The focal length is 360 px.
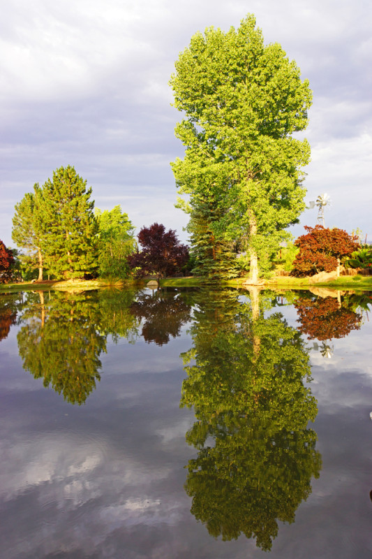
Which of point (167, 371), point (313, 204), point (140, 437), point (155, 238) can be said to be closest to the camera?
point (140, 437)

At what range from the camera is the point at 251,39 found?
27344 mm

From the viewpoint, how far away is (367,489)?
336 centimetres

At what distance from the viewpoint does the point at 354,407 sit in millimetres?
5367

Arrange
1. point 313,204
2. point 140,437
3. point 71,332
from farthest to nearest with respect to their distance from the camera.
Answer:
point 313,204 > point 71,332 > point 140,437

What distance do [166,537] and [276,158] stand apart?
88.5ft

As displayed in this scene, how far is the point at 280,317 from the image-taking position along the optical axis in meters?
13.4

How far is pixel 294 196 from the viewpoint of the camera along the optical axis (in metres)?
28.4

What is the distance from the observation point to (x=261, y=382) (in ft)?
20.3

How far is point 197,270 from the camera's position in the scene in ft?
123

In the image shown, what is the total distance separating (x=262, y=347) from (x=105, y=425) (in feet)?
15.5

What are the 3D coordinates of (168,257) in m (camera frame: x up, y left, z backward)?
(2.33, 1.85, -38.06)

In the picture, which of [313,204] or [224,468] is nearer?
[224,468]

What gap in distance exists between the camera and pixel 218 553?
8.78 ft

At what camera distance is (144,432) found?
467cm

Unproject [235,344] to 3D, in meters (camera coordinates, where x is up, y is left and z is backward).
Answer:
(-1.65, -1.26, -9.17)

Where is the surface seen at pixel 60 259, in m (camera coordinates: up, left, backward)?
(2.46, 15.54, -44.50)

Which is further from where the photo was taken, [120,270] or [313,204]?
[313,204]

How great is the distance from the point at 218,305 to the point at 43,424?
13401mm

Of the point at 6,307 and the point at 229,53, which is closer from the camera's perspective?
the point at 6,307

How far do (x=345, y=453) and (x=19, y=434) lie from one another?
4117 mm

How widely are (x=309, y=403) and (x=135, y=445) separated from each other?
2679 mm

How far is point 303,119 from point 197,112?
851cm
